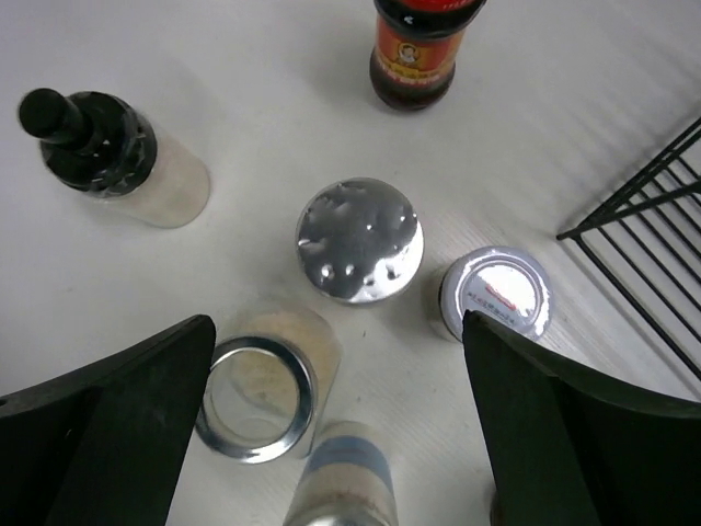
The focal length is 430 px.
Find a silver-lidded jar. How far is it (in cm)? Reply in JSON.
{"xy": [358, 229], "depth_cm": 18.5}
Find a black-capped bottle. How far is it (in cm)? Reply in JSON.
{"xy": [103, 150], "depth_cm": 23.0}
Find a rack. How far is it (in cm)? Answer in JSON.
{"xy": [641, 238], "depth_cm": 32.8}
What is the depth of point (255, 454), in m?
0.223
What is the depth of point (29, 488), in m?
0.066
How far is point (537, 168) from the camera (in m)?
0.335
